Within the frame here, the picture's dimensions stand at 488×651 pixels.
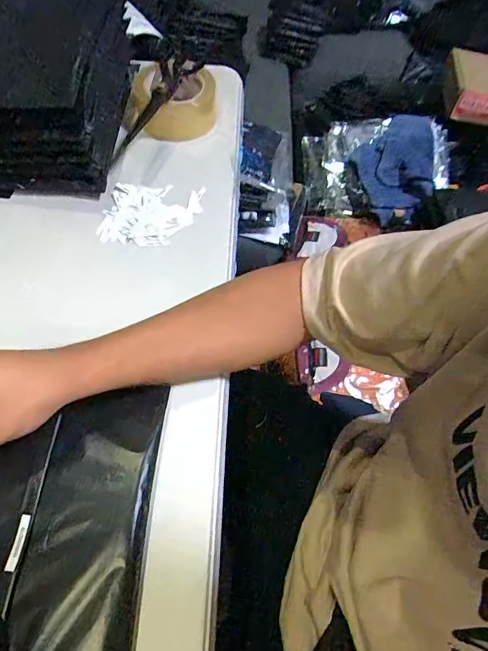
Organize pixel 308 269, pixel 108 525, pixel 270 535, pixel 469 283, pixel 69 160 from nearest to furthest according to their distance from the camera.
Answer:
1. pixel 469 283
2. pixel 108 525
3. pixel 308 269
4. pixel 69 160
5. pixel 270 535

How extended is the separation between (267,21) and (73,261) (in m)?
1.008

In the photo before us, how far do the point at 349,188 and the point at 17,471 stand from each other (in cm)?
89.0

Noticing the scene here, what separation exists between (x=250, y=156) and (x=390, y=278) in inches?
24.02

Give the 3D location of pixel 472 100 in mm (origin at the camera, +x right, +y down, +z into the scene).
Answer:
(516, -508, 1011)

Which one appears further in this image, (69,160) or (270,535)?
(270,535)

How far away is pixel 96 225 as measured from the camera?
53.5cm

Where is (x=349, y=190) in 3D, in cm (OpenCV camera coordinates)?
(23.9, -30.5, 100.5)

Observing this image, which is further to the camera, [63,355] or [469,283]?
[63,355]

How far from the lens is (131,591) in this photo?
0.332 meters

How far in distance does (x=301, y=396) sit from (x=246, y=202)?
436mm

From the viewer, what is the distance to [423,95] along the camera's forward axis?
138.9 centimetres

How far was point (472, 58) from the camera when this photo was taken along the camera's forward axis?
1.078 metres

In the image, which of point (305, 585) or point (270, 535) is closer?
point (305, 585)

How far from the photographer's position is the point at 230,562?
530 millimetres

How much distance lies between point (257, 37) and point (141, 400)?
1.171m

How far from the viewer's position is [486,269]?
0.996ft

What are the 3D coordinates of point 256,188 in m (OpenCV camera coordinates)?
(0.024, -0.268, 0.865)

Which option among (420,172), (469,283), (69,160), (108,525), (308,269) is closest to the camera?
(469,283)

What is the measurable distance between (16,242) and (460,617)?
560 millimetres

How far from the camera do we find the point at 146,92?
59.6 centimetres

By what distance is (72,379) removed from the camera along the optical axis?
0.345 m

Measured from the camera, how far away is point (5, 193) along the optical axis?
554 mm
